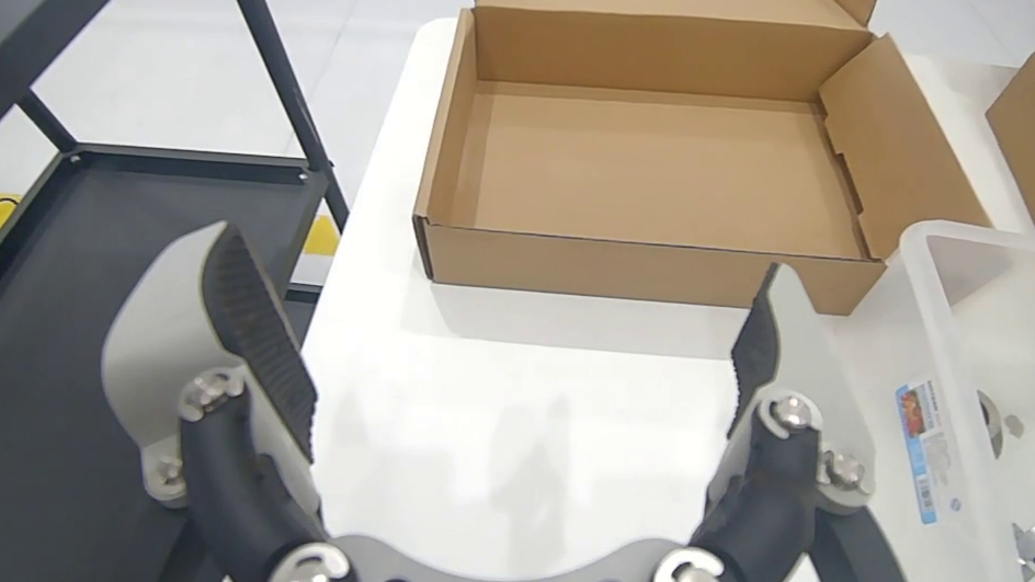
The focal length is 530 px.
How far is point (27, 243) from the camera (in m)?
0.636
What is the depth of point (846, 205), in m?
0.376
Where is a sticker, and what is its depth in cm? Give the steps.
Location: (937, 475)
Endpoints: (917, 381), (945, 513)
Apparent span = sqrt((945 - 917)^2 + (513 - 381)^2) = 135 px
Physical span: about 5.6 cm
Distance = focal length * physical span / apparent span = 530 * 5.6 / 135 = 22.0 cm
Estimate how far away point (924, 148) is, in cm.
32.0
